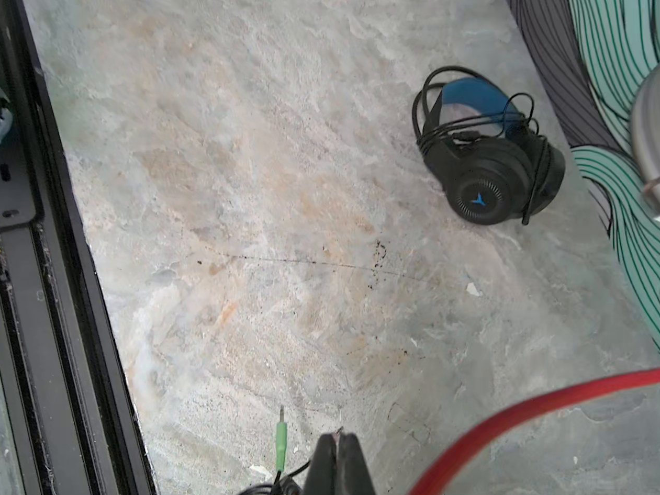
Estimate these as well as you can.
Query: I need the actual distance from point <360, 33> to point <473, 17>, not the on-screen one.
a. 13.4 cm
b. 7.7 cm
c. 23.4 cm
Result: c.
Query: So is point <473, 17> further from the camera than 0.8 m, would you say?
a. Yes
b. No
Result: b.
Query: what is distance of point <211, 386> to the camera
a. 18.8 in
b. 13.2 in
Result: b.
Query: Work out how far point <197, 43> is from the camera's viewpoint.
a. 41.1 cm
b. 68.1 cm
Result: a.
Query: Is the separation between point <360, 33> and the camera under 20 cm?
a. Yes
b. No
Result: b.
